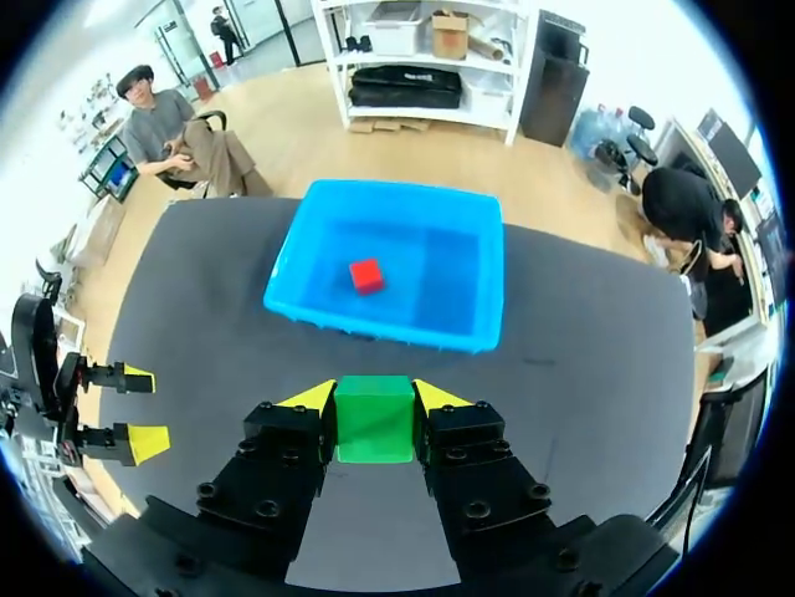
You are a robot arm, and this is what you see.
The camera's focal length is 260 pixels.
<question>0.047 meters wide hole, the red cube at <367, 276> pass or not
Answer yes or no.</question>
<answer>yes</answer>
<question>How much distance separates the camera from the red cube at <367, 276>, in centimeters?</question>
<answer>approximately 28.7 centimeters</answer>
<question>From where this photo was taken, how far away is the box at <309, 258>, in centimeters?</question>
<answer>approximately 31.7 centimeters</answer>
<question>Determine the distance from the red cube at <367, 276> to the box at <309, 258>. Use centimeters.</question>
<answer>approximately 8.3 centimeters</answer>
